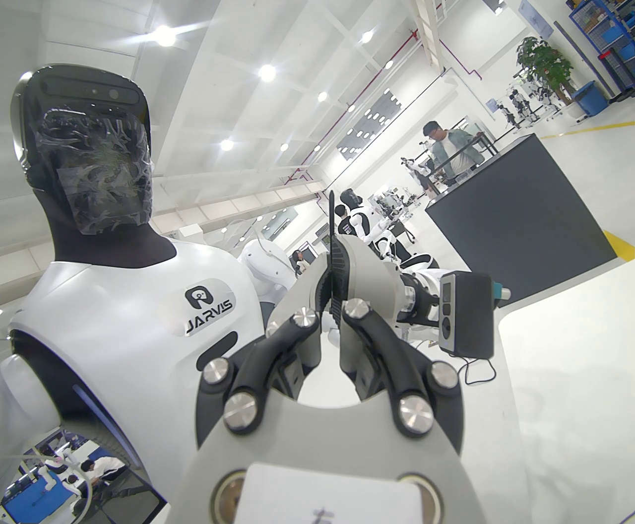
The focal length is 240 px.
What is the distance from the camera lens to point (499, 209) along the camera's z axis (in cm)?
142.7

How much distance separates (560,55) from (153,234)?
6.248 metres

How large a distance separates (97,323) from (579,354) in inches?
28.99

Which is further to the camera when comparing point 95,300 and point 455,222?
point 455,222

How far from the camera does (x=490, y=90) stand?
16.894 feet

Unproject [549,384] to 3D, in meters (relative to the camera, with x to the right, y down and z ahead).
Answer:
(0.384, 0.237, 0.393)

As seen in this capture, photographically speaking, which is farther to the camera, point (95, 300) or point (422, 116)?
point (422, 116)

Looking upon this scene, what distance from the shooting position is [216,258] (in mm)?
405

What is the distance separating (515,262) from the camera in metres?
1.448

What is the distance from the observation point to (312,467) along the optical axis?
0.163 ft

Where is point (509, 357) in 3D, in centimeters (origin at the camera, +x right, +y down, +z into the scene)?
(38.5, 23.1, 49.6)

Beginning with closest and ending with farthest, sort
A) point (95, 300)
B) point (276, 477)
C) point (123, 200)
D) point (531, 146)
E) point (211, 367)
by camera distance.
1. point (276, 477)
2. point (211, 367)
3. point (95, 300)
4. point (123, 200)
5. point (531, 146)

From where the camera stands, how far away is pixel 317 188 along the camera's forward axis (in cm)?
709.1

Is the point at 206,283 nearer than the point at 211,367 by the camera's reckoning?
No

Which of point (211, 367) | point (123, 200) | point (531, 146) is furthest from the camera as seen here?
point (531, 146)

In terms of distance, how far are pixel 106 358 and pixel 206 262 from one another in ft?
0.592

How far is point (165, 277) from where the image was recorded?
31.6 centimetres

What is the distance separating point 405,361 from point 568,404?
19.38 inches

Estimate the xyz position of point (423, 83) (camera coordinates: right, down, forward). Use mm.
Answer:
(2453, -4273, 6027)

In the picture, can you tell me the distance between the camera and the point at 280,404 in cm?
6.2

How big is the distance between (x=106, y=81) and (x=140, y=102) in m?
0.048

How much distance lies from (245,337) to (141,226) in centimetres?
24.0

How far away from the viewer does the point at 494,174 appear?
4.624 ft
